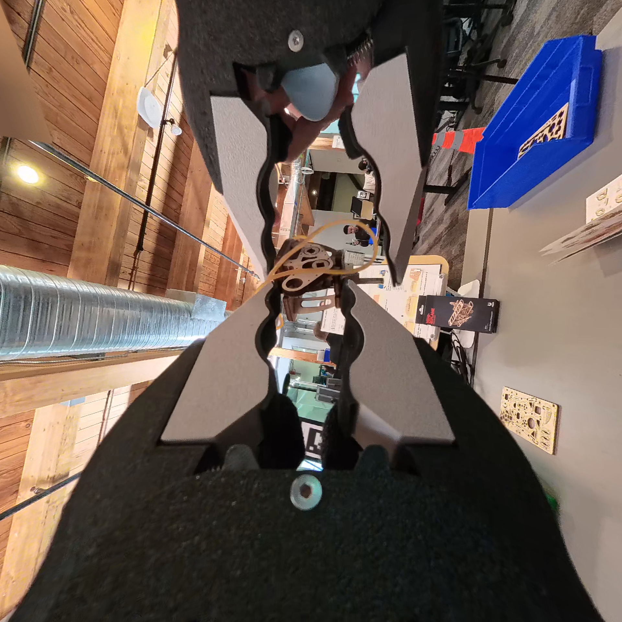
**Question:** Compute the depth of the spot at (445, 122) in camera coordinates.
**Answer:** 12.6 ft.

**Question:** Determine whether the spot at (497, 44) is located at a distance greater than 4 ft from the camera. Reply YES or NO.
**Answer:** YES.

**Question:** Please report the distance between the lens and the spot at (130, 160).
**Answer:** 7.4 ft.

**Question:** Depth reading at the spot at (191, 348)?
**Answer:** 0.3 ft.

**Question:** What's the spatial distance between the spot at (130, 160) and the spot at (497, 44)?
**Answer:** 11.7 ft.

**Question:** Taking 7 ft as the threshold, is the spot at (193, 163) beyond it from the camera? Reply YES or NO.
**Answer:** YES.

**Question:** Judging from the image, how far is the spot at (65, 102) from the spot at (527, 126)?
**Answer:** 10.1 ft.

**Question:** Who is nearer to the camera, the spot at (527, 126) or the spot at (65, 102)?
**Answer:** The spot at (527, 126).

